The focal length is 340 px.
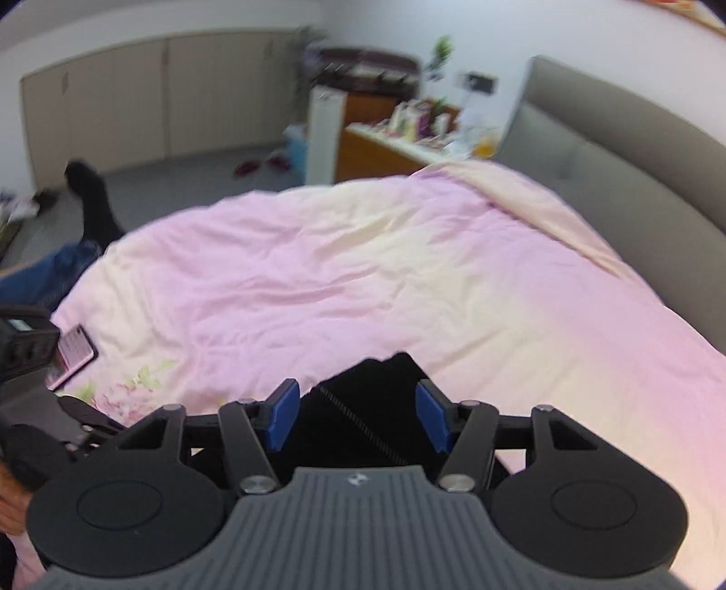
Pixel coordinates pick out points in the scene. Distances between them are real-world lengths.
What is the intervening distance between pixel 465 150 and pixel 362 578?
1619 mm

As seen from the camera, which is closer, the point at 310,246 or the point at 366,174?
the point at 310,246

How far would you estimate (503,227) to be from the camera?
27.57 inches

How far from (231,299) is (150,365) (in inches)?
5.40

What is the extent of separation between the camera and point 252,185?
7.658ft

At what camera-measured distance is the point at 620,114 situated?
73.5 cm

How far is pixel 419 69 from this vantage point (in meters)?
1.587

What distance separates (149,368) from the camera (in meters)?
0.333

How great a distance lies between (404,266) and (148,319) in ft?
1.259

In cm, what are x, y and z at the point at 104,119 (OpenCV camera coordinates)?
(-216.4, -157.4, 191.9)

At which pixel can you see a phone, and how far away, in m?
[72, 354], 0.320 m

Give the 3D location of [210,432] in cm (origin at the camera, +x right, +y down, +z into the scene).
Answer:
(-4.1, 3.4, 8.2)

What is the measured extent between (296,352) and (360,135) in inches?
57.25

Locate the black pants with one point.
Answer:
[363,408]

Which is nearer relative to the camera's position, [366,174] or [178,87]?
[366,174]

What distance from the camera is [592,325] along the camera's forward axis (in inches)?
18.77

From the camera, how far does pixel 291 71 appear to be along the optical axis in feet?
8.261

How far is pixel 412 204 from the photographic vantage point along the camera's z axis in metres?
0.689

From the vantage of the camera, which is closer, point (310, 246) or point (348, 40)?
point (310, 246)
